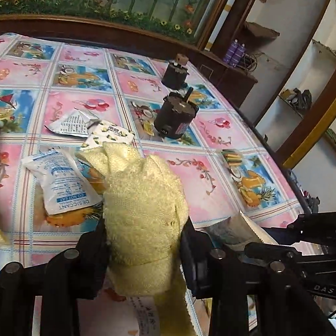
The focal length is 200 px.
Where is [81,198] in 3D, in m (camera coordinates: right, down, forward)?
(-0.089, 0.033, 0.196)

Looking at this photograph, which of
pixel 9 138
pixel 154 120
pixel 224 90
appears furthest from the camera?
pixel 224 90

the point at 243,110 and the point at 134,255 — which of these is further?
the point at 243,110

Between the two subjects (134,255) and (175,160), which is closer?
(134,255)

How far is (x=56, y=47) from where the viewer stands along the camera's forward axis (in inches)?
17.35

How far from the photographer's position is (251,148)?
43.7 centimetres

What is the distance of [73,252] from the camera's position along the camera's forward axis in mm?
70

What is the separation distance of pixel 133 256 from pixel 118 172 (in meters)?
0.039

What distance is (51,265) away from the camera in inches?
2.40

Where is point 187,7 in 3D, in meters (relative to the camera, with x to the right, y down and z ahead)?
(0.181, -1.150, 1.126)

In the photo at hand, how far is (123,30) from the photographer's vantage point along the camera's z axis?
103.9 cm

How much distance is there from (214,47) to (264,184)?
5.027 ft

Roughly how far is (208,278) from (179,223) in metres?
0.032

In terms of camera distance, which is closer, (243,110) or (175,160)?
(175,160)

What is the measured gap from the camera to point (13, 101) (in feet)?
0.815

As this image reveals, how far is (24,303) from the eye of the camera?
4.7 centimetres

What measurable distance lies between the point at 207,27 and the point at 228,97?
60.7 cm

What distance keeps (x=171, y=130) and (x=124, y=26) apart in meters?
1.127

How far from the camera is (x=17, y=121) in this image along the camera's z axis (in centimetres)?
22.8

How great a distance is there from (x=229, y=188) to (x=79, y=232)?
0.241m

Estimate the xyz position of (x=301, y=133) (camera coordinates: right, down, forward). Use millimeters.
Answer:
(895, -218, 1131)

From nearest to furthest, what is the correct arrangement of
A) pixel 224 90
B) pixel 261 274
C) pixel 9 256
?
pixel 261 274 → pixel 9 256 → pixel 224 90

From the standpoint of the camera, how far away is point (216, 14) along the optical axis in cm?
115.1
